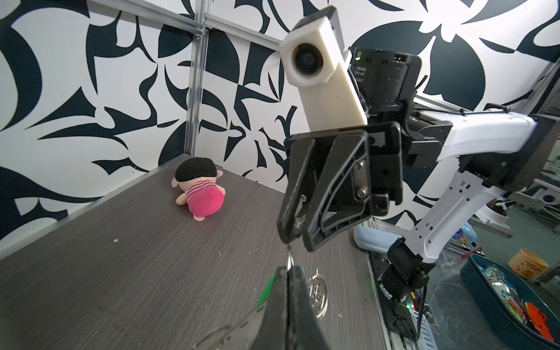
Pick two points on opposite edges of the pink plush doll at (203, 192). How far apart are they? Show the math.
Real size ≈ 17.1 cm
Endpoints: (179, 166), (219, 208)
Size in pixels = sqrt((219 - 179)^2 + (208 - 166)^2) = 58 px
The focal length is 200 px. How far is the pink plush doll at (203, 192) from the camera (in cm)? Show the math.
Distance from the camera = focal length * real size / size in pixels = 200 * 17.1 / 58 = 59.0 cm
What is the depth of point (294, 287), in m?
0.078
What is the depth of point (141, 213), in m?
0.486
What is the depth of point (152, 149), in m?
0.634
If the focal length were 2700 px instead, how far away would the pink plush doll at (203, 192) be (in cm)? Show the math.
Distance from the camera = focal length * real size / size in pixels = 2700 * 17.1 / 58 = 796.0 cm
